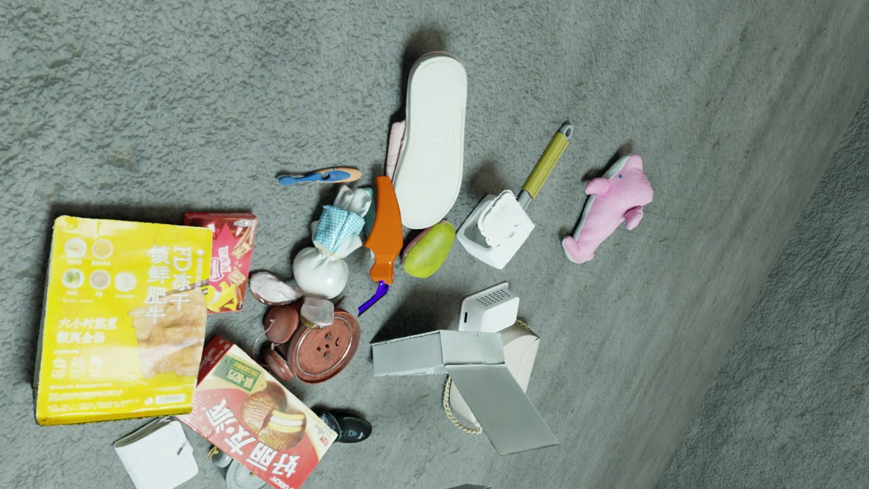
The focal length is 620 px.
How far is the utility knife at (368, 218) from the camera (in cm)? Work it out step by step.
Edges: (368, 186), (371, 259)
Physical size across the view ~ 10.9 cm
Apparent size = sqrt((371 - 368)**2 + (259 - 186)**2) = 73 px
Depth = focal length * physical size / apparent size = 620 * 10.9 / 73 = 92.6 cm
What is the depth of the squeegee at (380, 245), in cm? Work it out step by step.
Edges: (378, 175), (365, 311)
Physical size across the view ~ 19.7 cm
Apparent size = sqrt((378 - 365)**2 + (311 - 175)**2) = 137 px
Depth = focal length * physical size / apparent size = 620 * 19.7 / 137 = 89.2 cm
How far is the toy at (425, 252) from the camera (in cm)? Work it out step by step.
Edges: (453, 225), (407, 273)
Physical size across the view ~ 10.8 cm
Apparent size = sqrt((453 - 407)**2 + (273 - 225)**2) = 66 px
Depth = focal length * physical size / apparent size = 620 * 10.8 / 66 = 101.5 cm
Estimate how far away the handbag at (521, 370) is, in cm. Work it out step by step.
Edges: (449, 419), (539, 336)
Physical size across the view ~ 25.2 cm
Apparent size = sqrt((539 - 449)**2 + (419 - 336)**2) = 122 px
Depth = focal length * physical size / apparent size = 620 * 25.2 / 122 = 128.1 cm
